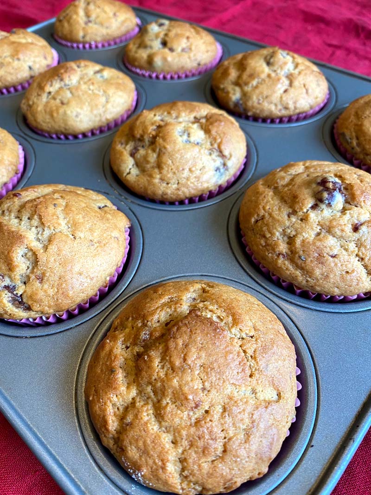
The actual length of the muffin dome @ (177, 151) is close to 6.6 cm.
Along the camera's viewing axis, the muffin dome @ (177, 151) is 26.0 cm out.
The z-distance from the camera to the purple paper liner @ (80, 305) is 23.2 cm.
